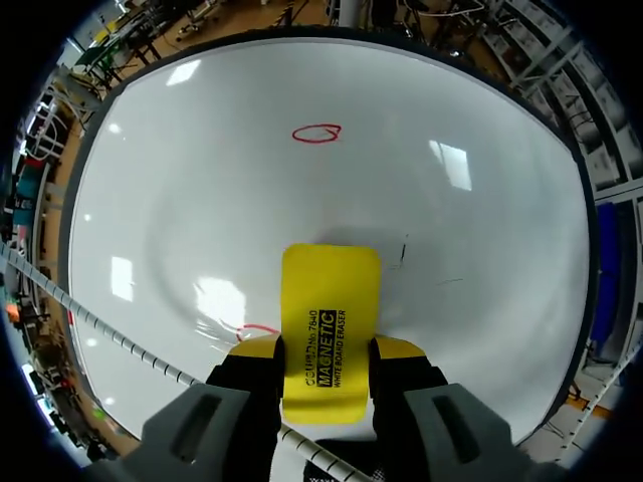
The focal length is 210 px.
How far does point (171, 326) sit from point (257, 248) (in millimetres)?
108

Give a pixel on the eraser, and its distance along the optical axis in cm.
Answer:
[331, 321], 9.1 cm

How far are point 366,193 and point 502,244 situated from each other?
13.6 cm

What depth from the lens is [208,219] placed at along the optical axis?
0.141m

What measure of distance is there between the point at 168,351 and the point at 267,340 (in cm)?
13.4

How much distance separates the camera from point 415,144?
0.483 feet

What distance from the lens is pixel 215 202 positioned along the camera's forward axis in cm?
14.2

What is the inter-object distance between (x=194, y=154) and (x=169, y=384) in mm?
218

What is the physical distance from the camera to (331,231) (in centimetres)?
14.2

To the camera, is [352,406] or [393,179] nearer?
[352,406]

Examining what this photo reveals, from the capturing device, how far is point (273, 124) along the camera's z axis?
147 millimetres

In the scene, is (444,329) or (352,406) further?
(444,329)

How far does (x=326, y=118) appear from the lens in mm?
148

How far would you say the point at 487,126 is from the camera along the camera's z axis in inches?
5.95

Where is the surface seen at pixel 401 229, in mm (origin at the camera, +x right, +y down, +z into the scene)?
(52, -12, 142)

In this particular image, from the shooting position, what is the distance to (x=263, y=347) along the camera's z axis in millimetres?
81

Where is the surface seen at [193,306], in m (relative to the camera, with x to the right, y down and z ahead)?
(-0.103, 0.047, 0.136)

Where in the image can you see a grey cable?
(101, 325)
